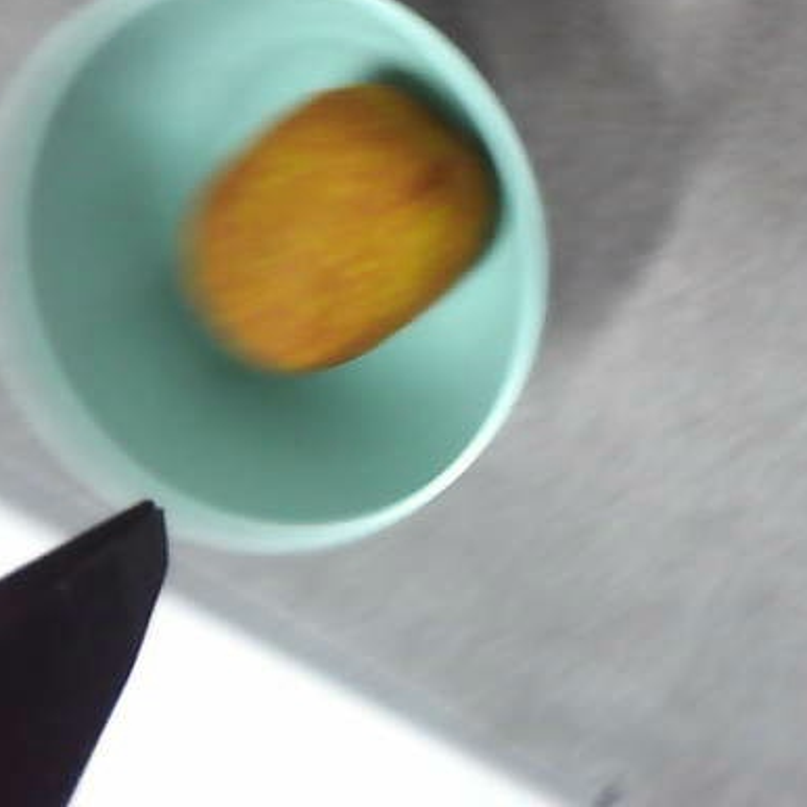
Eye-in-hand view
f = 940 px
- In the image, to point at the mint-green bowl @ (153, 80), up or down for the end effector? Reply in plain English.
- Judging by the wrist camera, the tool tip reaches alignment with the mint-green bowl @ (153, 80) by moving up.
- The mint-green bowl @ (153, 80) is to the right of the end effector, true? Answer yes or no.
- no
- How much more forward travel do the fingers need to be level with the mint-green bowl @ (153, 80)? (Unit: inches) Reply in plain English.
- Moving straight along its axis, the tool tip reaches the level of the mint-green bowl @ (153, 80) after 4.4 in.
